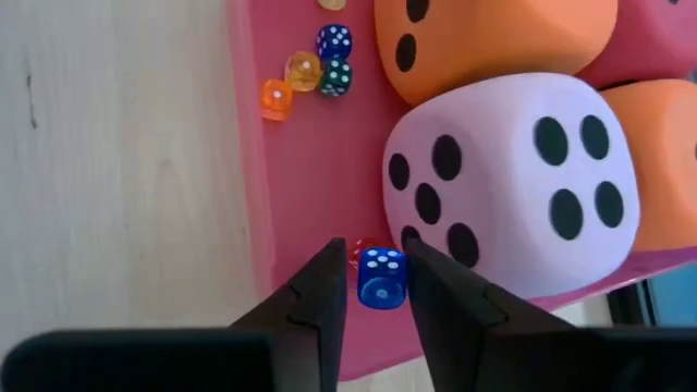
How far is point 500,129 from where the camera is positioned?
0.119 meters

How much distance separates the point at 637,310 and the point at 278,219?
0.252m

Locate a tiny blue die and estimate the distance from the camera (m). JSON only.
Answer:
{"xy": [381, 277], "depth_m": 0.100}

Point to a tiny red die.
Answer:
[359,250]

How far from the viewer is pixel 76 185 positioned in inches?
5.23

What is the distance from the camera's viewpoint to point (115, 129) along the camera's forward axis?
0.462 feet

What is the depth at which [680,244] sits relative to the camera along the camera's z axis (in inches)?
6.38

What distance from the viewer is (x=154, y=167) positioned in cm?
14.5

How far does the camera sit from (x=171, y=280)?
14.2 centimetres

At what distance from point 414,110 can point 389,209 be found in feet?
0.159

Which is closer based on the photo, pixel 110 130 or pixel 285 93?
pixel 110 130

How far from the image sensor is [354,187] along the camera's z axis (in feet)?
0.593

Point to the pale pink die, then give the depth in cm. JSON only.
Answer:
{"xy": [506, 185], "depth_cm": 11.7}

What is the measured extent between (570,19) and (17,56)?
0.209 meters

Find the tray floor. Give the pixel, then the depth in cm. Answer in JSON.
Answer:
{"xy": [317, 154], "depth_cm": 17.5}

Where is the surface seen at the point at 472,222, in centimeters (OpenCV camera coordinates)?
(4.6, 1.0, 12.8)

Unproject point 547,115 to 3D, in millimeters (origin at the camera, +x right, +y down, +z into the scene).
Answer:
(71, -28, 123)

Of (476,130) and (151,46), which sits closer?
(476,130)

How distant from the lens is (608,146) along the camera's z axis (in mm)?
136

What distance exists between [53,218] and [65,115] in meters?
0.039

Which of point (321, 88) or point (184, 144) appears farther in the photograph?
point (321, 88)
